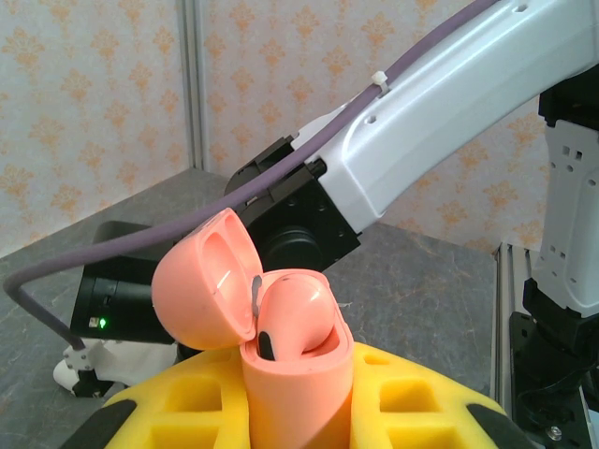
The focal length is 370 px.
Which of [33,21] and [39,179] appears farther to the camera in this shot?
[39,179]

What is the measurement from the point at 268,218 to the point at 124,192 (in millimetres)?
693

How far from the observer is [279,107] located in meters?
0.801

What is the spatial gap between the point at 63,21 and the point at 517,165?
795 mm

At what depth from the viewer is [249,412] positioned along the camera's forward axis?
6.5cm

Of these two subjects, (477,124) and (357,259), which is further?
(357,259)

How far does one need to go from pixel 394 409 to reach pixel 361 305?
47.9 cm

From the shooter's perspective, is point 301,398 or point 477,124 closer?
point 301,398

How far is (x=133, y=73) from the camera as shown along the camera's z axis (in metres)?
0.724

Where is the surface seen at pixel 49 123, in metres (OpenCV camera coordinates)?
(-0.408, -0.170, 0.605)

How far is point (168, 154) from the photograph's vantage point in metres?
0.870

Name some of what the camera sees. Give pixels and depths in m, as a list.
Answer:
- salmon-pink pillow-shaped plastic charging case (281, 365): 0.061 m

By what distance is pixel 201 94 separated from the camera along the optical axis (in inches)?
34.02

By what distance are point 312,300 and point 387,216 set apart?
0.756 m

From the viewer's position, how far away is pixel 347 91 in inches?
28.38

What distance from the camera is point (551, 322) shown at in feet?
1.259

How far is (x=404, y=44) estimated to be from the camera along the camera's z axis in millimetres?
642

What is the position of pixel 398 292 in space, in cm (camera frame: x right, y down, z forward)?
(15.9, 10.3, 56.6)
